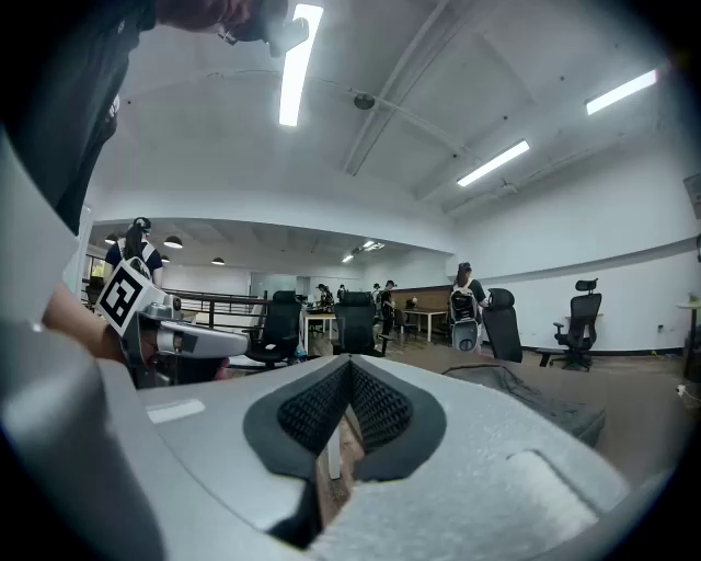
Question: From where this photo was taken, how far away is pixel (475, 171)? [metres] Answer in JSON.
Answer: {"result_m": 1.69}

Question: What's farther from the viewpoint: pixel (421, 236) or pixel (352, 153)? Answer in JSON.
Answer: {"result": "pixel (421, 236)"}

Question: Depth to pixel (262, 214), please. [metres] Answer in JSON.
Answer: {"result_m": 2.16}

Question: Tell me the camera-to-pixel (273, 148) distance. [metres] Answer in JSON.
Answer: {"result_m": 2.15}

